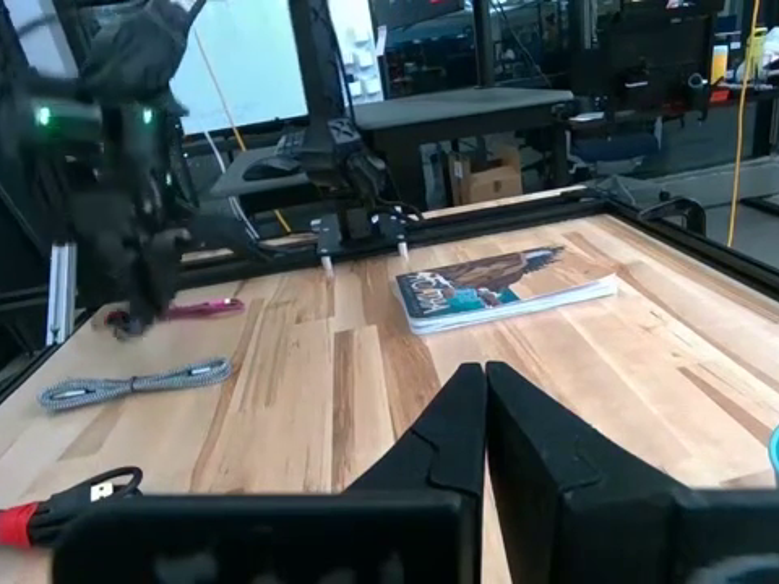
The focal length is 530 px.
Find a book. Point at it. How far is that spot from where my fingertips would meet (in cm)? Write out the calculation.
Where the fingertips would meet: at (490, 381), depth ≈ 10.9 cm
Book: at (510, 284), depth ≈ 56.8 cm
Ahead = object depth - fingertip depth = 56.8 - 10.9 = 45.9 cm
Right of the fingertips ≈ 6.6 cm
Down from the fingertips ≈ -2.6 cm
Total distance = √(ahead² + right² + down²) = √(45.9² + 6.6² + (-2.6)²) = 46.4 cm
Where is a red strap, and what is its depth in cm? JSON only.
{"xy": [12, 518], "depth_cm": 30.5}
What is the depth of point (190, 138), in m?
2.92
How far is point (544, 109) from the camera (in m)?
1.09
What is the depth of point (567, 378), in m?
0.41
